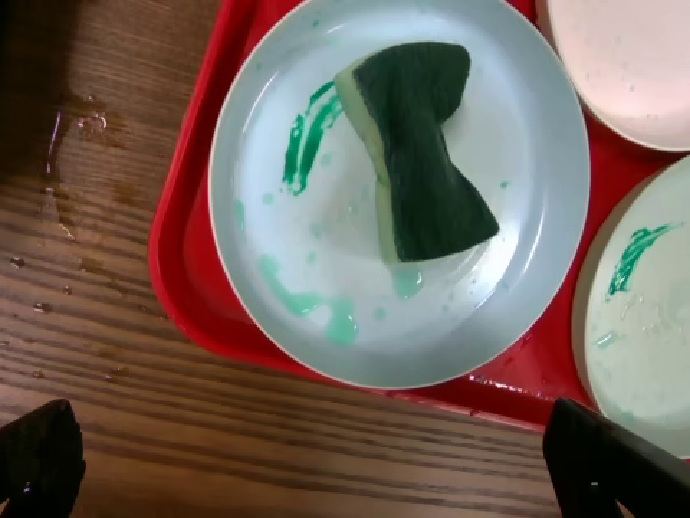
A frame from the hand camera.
Camera distance of the spot at pixel (197, 177), in inches? Number only.

7.8

Camera distance of the spot at pixel (26, 292), in inches? Number only.

7.4

Camera distance of the spot at pixel (338, 42), in inches? Number only.

8.3

